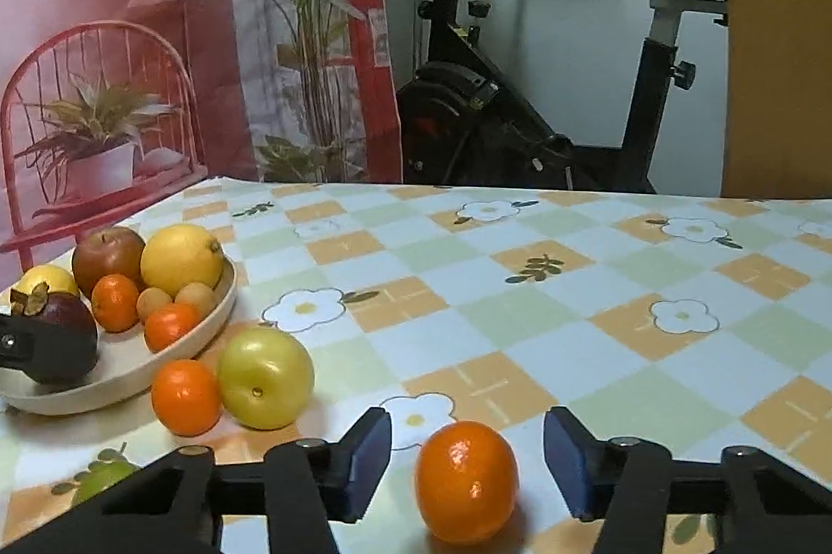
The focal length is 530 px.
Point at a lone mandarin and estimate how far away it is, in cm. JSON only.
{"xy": [466, 482], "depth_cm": 16.0}
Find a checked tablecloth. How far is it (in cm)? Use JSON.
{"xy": [682, 361], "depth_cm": 25.2}
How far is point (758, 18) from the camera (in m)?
0.47
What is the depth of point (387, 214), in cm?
48.4
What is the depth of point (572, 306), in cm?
31.0
